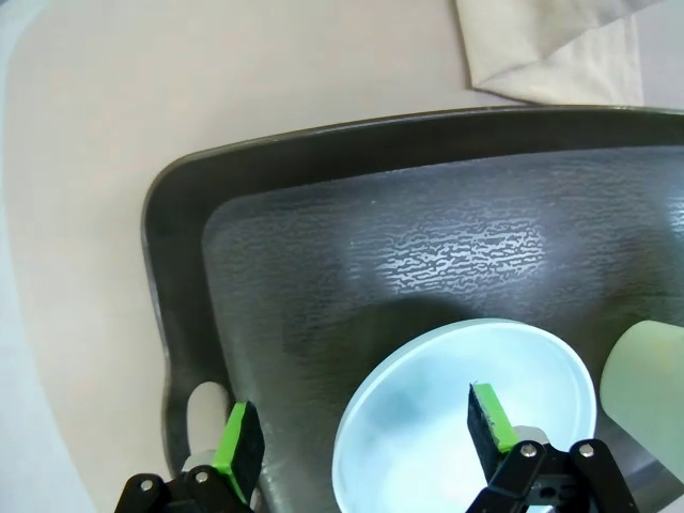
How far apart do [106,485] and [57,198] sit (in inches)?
6.29

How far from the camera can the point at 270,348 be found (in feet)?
0.567

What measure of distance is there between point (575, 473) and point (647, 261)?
196 millimetres

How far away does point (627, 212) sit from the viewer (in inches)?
7.50

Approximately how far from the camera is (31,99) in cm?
14.6

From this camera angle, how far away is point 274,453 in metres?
0.179

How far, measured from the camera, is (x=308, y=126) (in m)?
0.164

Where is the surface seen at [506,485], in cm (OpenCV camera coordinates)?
(4.3, 5.5, 8.0)

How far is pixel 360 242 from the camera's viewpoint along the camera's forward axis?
6.79 inches

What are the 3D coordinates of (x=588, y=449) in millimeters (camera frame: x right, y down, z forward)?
(67, 49, 79)

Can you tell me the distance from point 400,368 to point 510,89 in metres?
0.151

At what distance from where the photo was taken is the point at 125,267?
161 millimetres

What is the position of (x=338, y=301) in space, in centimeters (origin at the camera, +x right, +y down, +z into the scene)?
(0.1, 1.7, 17.4)

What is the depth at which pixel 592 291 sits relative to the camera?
0.192 metres

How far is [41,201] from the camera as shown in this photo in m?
0.152

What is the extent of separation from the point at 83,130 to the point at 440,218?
177 millimetres

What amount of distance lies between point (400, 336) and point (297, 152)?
96 mm

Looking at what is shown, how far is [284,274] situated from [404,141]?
78 millimetres
